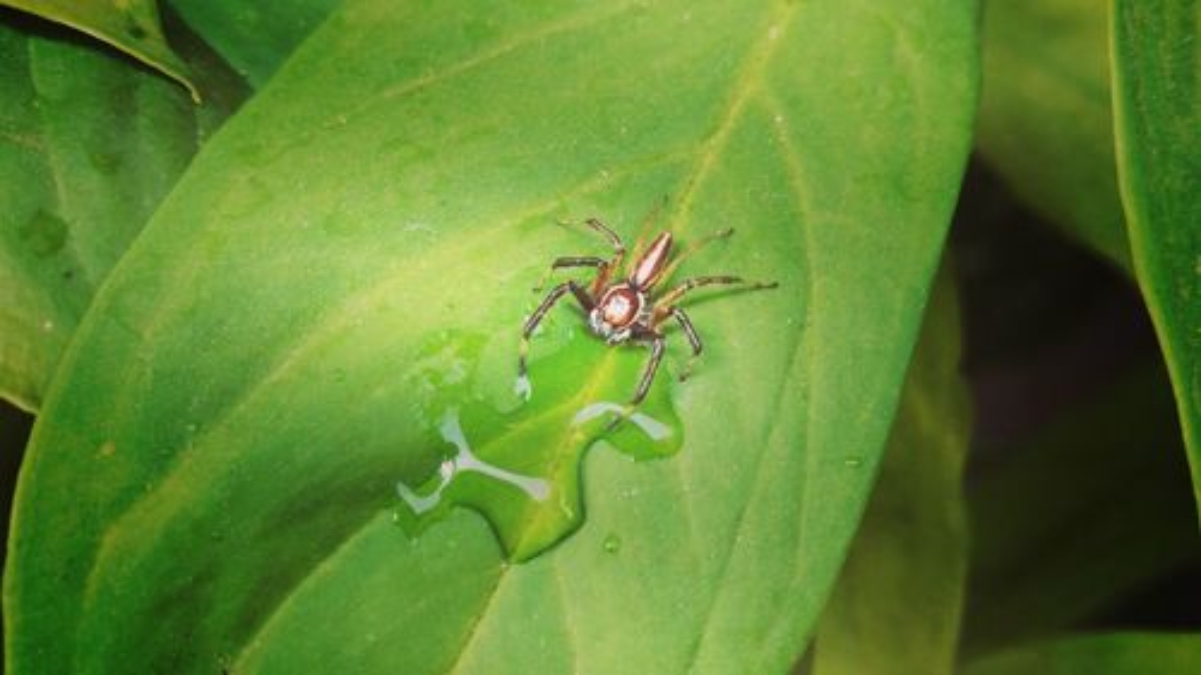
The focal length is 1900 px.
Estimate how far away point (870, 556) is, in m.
0.157
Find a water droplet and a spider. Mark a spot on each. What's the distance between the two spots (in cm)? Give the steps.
Water droplet: pixel (529, 433), depth: about 11.9 cm
Spider: pixel (632, 299), depth: about 12.6 cm
Offset across the image: about 1.1 cm
Depth offset = 12.6 - 11.9 = 0.7 cm
Total distance = sqrt(offset across the image^2 + depth offset^2) = sqrt(1.1^2 + 0.7^2) = 1.3 cm
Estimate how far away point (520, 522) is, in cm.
11.7
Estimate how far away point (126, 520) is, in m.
0.114
